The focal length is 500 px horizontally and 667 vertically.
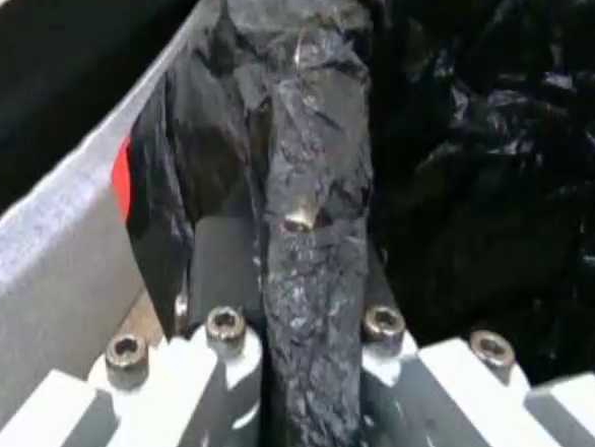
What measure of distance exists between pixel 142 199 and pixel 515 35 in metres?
0.147

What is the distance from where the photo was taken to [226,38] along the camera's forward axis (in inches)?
5.09

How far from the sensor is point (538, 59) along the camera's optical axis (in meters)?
0.205

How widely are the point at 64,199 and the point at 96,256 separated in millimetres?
65

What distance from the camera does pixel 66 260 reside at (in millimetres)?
425

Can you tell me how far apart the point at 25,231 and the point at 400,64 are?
0.339 meters

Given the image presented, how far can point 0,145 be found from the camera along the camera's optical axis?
0.372 m

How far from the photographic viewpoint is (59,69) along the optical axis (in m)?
0.413

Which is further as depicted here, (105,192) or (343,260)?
(105,192)

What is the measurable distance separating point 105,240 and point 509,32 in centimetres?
39.3

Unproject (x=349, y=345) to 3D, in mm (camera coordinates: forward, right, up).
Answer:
(95, 9, -17)

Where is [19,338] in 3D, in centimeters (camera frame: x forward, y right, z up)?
(39.6, -23.7, -7.4)

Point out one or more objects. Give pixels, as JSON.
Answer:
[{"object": "crinkled black bag", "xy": [309, 251]}]

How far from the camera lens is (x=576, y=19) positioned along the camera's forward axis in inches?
7.89

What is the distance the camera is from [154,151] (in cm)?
14.6

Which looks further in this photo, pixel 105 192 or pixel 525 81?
pixel 105 192

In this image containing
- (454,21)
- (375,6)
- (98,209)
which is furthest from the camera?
(98,209)

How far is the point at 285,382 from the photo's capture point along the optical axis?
93mm
